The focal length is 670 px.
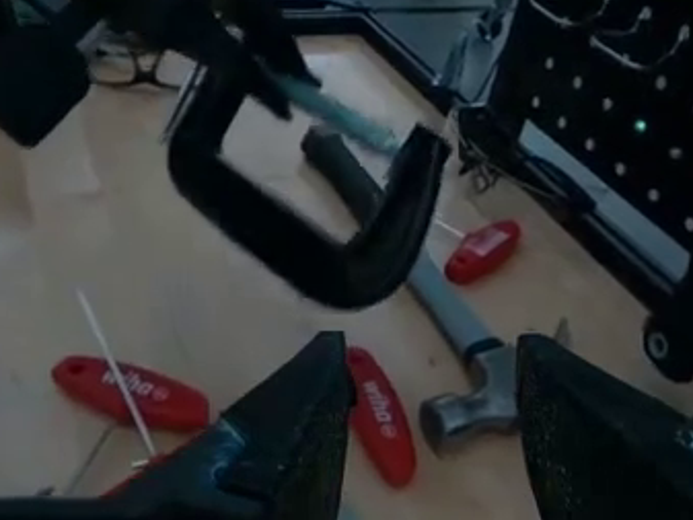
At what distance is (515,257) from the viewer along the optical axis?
450 millimetres

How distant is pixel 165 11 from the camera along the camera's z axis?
0.810ft

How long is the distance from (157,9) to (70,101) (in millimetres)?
46

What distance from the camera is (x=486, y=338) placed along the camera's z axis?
0.364 m

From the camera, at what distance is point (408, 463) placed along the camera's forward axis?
0.307 m

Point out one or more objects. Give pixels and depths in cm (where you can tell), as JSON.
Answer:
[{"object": "steel hammer", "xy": [459, 323], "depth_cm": 37.4}, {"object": "black C-clamp", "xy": [317, 208]}]

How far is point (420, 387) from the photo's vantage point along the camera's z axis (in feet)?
1.163

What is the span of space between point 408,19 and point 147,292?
294.2 cm

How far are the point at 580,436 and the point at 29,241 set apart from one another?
0.389 metres

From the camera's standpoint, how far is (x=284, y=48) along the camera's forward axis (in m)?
0.287

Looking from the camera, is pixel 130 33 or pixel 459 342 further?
pixel 459 342

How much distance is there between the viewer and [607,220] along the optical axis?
462 mm

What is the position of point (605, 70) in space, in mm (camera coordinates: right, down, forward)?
(177, -129, 447)

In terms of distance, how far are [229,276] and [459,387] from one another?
0.489ft

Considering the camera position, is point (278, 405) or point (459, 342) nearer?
point (278, 405)

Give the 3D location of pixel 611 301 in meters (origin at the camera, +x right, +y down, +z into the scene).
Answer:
(0.173, 0.027, 0.429)

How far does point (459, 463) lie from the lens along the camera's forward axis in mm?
322

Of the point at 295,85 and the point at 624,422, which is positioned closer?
the point at 624,422
